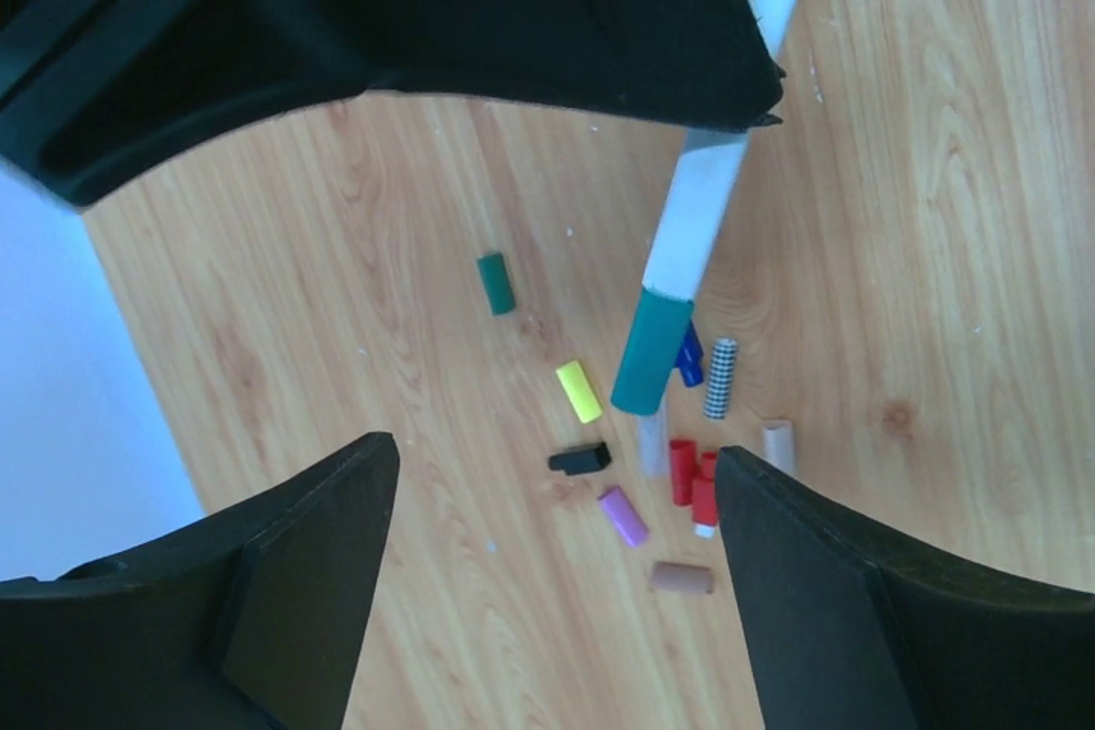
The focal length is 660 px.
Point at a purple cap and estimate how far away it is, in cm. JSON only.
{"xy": [618, 508], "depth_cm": 33.4}
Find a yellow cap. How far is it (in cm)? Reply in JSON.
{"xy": [574, 379], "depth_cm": 32.5}
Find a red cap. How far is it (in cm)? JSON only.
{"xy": [680, 447], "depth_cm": 30.5}
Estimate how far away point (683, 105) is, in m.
0.121
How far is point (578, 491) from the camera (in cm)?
35.6
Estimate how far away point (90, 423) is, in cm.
57.2
